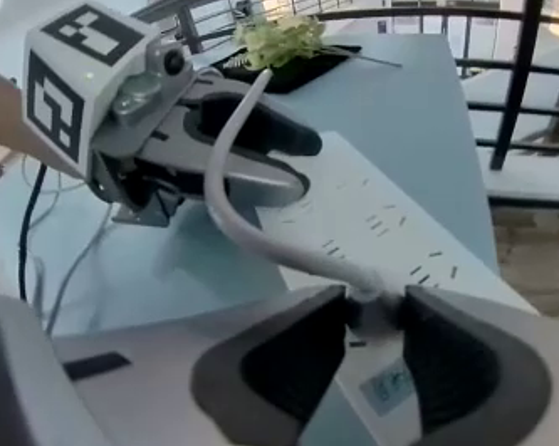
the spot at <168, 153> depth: 6 inches
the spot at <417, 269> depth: 5 inches
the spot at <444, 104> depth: 9 inches
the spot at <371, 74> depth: 14 inches
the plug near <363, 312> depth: 4 inches
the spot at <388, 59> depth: 15 inches
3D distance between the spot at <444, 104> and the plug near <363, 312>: 11 inches
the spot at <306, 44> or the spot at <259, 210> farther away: The spot at <306, 44>
